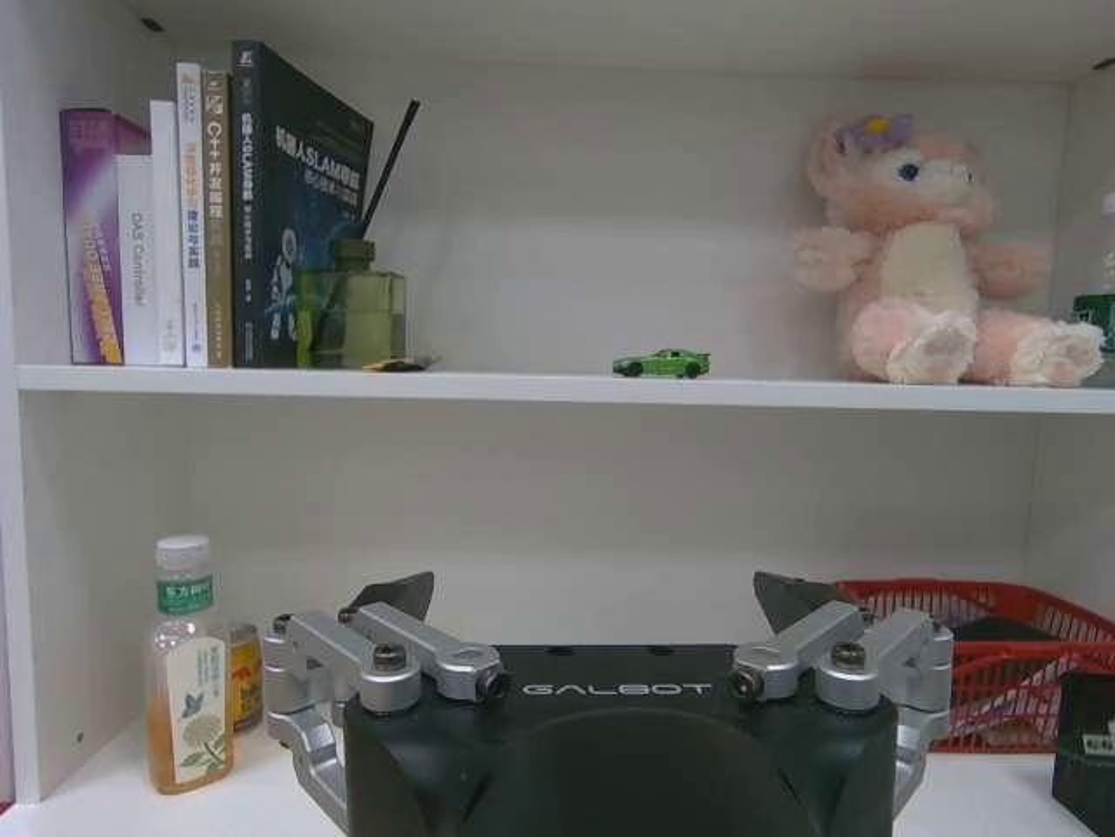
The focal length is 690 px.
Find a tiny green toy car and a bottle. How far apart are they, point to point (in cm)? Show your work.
Tiny green toy car: at (671, 361), depth ≈ 57.4 cm
Bottle: at (187, 644), depth ≈ 54.4 cm
Offset across the image ≈ 45.2 cm
Depth offset = 57.4 − 54.4 = 3.0 cm
Total distance = √(offset across the image² + depth offset²) = √(45.2² + 3.0²) = 45.3 cm
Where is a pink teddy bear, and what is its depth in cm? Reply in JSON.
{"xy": [903, 257], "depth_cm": 64.2}
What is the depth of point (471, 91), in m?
0.72
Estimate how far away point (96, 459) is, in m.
0.60
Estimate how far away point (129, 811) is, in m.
0.53
